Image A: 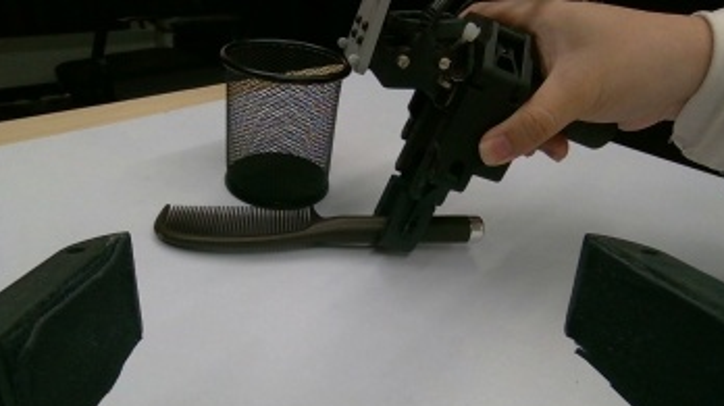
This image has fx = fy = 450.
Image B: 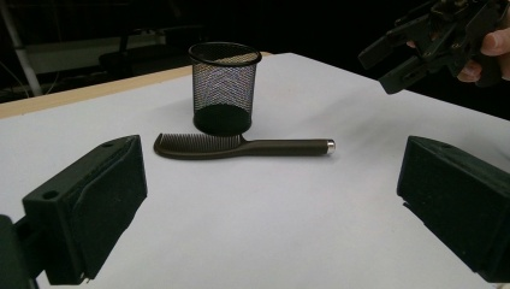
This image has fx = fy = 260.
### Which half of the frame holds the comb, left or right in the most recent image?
Left

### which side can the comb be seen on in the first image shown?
Left

